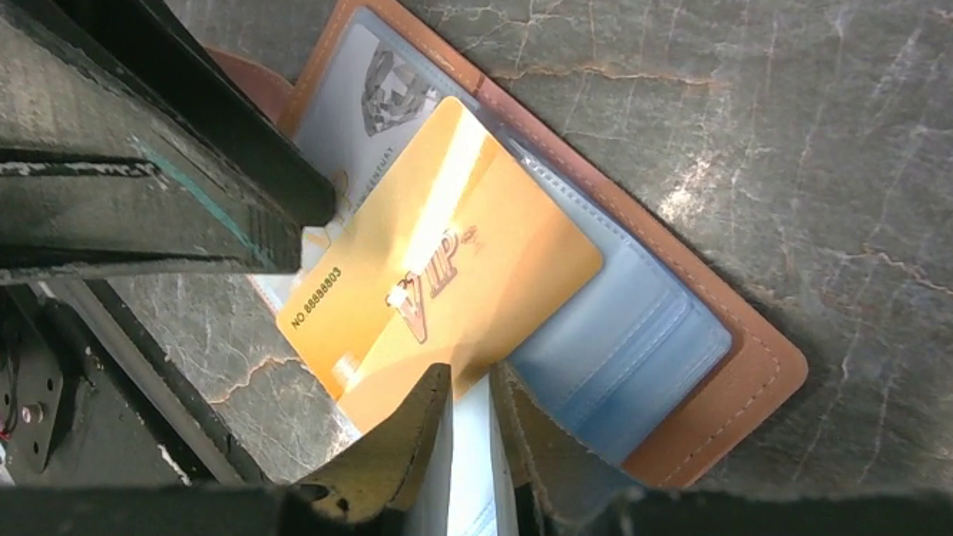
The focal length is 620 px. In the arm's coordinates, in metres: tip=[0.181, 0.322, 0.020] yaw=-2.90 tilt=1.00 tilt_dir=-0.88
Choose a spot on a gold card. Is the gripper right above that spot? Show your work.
Gold card: pixel (460, 258)
Going straight down, the gripper lands at: (500, 369)
Error right in the image ≈ -0.004 m
Error up in the image ≈ 0.028 m
Image right, in the arm's axes = (cos(yaw), sin(yaw)) = (cos(-2.90), sin(-2.90)) = (-0.971, -0.239)
Image up, in the arm's axes = (-sin(yaw), cos(yaw)) = (0.239, -0.971)
Move = error right × image right + error up × image up = -0.004 × (-0.971, -0.239) + 0.028 × (0.239, -0.971) = (0.011, -0.026) m
Target = tip + move = (0.181, 0.322) + (0.011, -0.026) = (0.192, 0.296) m
Length of the move = √(0.011² + (-0.026)²) = 0.028 m
Lined up (within 0.02 m)? 0.028 ≥ 0.02, so no
